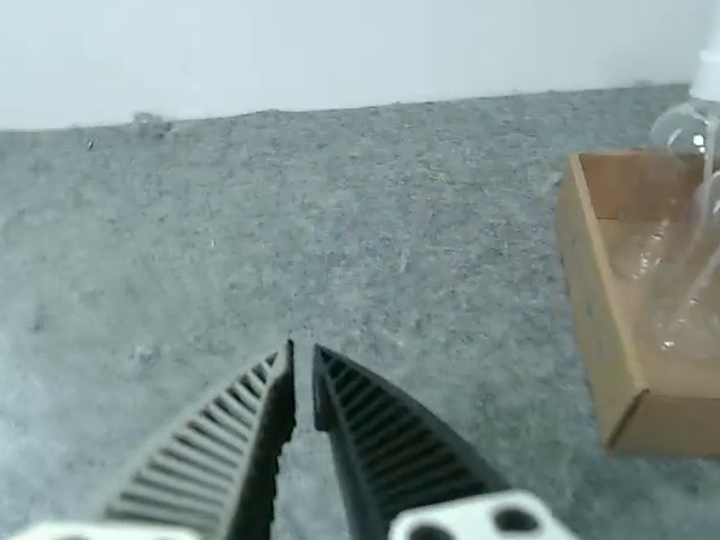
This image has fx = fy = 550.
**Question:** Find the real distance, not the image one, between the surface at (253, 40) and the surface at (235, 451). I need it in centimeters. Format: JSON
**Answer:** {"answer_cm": 47.3}

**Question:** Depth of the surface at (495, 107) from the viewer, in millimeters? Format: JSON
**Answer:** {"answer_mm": 487}

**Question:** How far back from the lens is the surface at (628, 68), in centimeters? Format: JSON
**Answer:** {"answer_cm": 51.2}

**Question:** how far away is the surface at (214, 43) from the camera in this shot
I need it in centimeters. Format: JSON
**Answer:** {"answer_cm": 49.7}

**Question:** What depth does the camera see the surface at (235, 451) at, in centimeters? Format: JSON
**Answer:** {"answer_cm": 9.1}

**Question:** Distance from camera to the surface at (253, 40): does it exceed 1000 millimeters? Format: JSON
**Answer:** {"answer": false}

